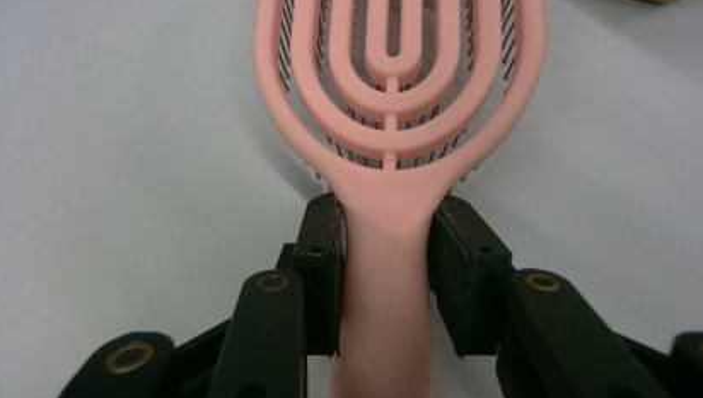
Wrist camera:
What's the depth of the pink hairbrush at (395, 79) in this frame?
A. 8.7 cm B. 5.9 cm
A. 8.7 cm
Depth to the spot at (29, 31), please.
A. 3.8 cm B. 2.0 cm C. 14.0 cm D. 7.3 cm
C. 14.0 cm
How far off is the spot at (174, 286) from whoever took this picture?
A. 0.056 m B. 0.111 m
B. 0.111 m
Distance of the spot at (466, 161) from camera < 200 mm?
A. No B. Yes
B. Yes
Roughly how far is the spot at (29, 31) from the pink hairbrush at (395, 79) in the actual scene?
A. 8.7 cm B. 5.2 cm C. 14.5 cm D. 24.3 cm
C. 14.5 cm
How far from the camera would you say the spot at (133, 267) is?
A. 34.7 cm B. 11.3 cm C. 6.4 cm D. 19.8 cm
B. 11.3 cm
